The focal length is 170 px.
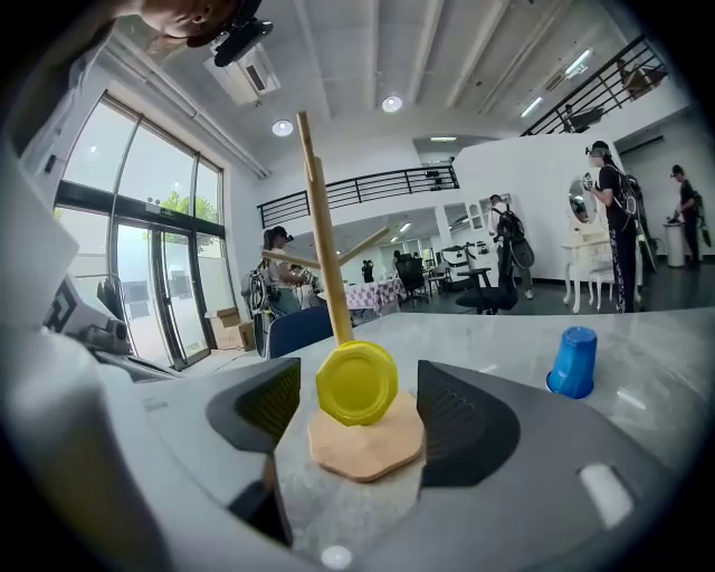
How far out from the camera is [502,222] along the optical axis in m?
1.279

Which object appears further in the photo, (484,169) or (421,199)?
(421,199)

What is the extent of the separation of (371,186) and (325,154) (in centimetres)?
181.2

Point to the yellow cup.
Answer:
[356,383]

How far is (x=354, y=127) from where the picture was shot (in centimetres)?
448.9

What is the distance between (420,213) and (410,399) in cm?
555.9

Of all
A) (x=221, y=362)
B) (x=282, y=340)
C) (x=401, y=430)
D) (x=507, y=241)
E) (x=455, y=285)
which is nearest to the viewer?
(x=401, y=430)

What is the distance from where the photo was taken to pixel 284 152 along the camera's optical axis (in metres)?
4.542

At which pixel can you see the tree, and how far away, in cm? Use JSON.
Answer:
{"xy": [326, 257], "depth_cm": 17.0}

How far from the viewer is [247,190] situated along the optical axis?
13.464 ft

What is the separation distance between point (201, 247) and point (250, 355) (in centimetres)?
258.6

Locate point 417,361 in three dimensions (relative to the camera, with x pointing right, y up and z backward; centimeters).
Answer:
(12.5, -17.7, -32.0)

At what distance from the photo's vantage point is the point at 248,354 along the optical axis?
7.423 feet

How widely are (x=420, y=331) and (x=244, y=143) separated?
20.459 feet

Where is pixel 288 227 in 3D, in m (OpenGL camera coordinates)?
(-1.996, 1.435, -4.611)

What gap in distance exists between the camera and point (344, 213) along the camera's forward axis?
179.62 inches

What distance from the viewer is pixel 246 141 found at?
3712 millimetres

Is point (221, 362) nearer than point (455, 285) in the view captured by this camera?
Yes

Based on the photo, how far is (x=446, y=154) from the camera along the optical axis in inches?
214.93
